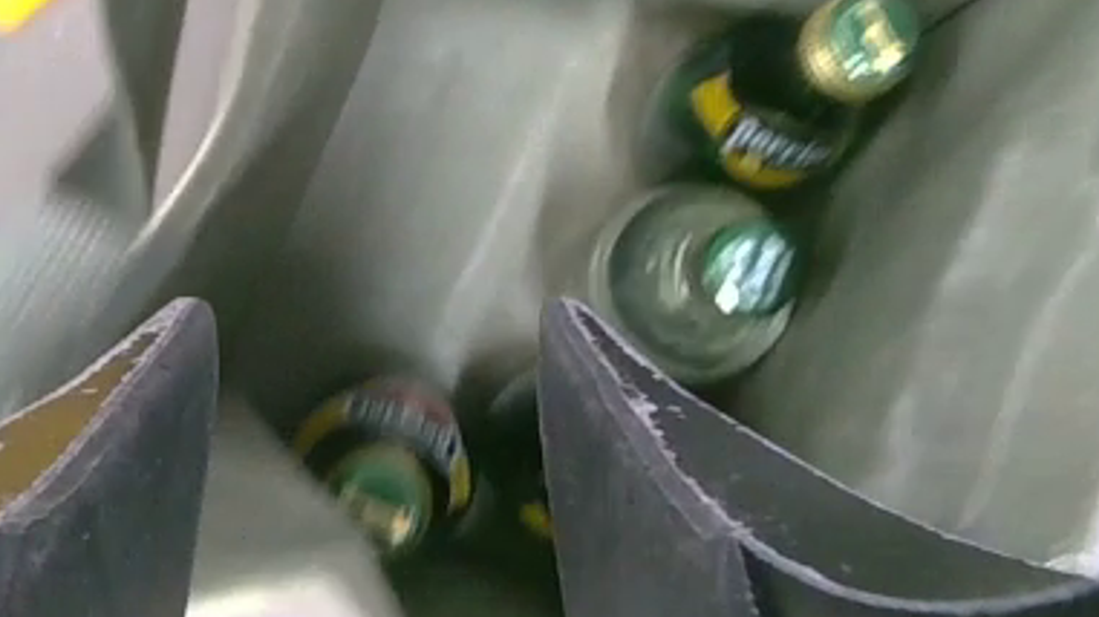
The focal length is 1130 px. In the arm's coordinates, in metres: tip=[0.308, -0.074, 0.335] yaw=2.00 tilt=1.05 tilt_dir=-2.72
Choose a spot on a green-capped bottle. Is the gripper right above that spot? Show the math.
Green-capped bottle: pixel (382, 445)
Spot straight below the gripper: (373, 351)
Gap right in the picture ≈ 0.002 m
Gap up in the picture ≈ -0.026 m
Picture right, in the arm's axes = (cos(yaw), sin(yaw)) = (cos(2.00), sin(2.00)) = (-0.416, 0.909)
Picture up, in the arm's axes = (-sin(yaw), cos(yaw)) = (-0.909, -0.416)
Move = gap right × picture right + gap up × picture up = 0.002 × (-0.416, 0.909) + (-0.026) × (-0.909, -0.416) = (0.023, 0.013) m
New position = tip + move = (0.308, -0.074) + (0.023, 0.013) = (0.331, -0.061) m
Length of the move = √(0.023² + 0.013²) = 0.026 m
Lined up (within 0.02 m)? 0.026 ≥ 0.02, so no
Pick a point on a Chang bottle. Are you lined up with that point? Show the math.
Chang bottle: pixel (765, 99)
Spot straight below the gripper: (373, 351)
Gap right in the picture ≈ 0.120 m
Gap up in the picture ≈ 0.076 m
Picture right, in the arm's axes = (cos(yaw), sin(yaw)) = (cos(2.00), sin(2.00)) = (-0.416, 0.909)
Picture up, in the arm's axes = (-sin(yaw), cos(yaw)) = (-0.909, -0.416)
Move = gap right × picture right + gap up × picture up = 0.120 × (-0.416, 0.909) + 0.076 × (-0.909, -0.416) = (-0.119, 0.077) m
New position = tip + move = (0.308, -0.074) + (-0.119, 0.077) = (0.189, 0.003) m
Length of the move = √((-0.119)² + 0.077²) = 0.142 m
Lined up (within 0.02 m)? 0.142 ≥ 0.02, so no
